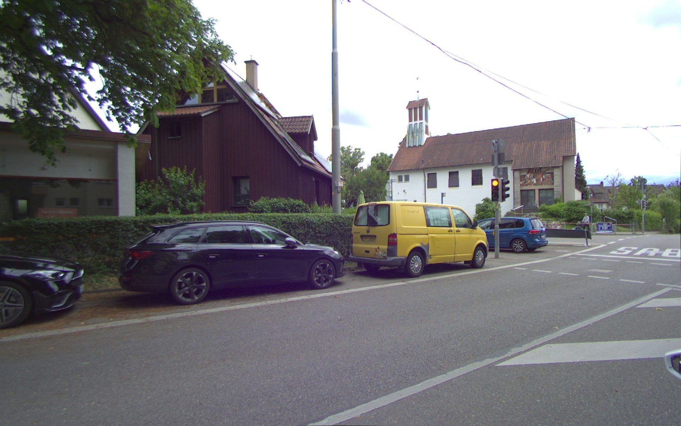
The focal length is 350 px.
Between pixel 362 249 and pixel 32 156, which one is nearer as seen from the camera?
pixel 362 249

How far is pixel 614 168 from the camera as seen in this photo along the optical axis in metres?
66.8

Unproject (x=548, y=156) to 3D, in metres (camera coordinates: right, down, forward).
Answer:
(25.63, -7.16, 43.63)

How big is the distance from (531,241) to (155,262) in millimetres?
15151

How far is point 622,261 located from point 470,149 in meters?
42.3

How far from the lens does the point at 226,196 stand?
16620 millimetres

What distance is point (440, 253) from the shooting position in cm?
980

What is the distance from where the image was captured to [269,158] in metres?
16.2

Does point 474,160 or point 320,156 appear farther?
point 474,160

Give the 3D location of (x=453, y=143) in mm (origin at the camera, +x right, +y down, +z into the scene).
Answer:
(17014, -10611, 54011)

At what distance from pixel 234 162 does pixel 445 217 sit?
34.8ft

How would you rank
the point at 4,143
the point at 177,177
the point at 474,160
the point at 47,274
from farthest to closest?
the point at 474,160
the point at 177,177
the point at 4,143
the point at 47,274

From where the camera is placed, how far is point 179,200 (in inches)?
565

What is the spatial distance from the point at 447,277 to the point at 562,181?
4372cm

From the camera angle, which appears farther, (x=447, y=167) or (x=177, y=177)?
(x=447, y=167)

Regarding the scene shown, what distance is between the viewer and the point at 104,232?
7718 millimetres

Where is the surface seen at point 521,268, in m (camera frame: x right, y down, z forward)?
(5.18, 1.47, 10.13)

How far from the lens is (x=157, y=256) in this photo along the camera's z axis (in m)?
6.05

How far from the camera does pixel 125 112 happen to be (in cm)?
830

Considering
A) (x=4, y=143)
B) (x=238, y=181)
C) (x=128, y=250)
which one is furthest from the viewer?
(x=238, y=181)

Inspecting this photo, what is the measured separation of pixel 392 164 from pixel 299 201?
139ft

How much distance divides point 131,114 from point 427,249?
8.07 m

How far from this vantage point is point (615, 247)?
52.5 ft
